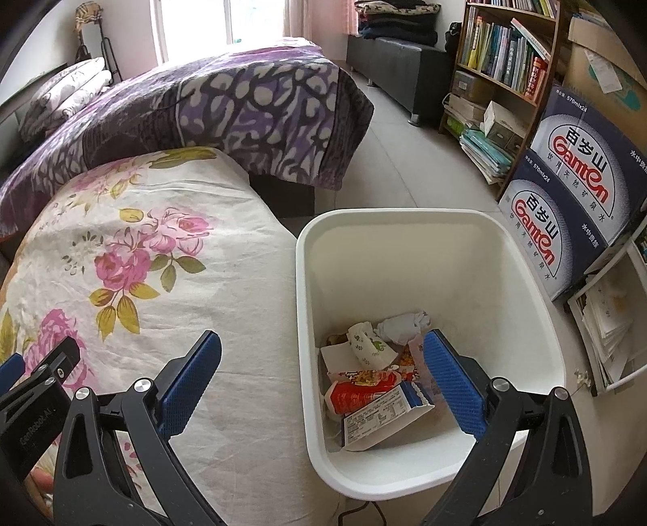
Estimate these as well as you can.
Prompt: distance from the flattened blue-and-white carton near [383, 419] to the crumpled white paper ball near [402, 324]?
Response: 0.171 meters

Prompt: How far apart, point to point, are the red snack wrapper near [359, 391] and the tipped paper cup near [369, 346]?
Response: 0.069 meters

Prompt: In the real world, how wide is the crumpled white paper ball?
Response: 0.044 meters

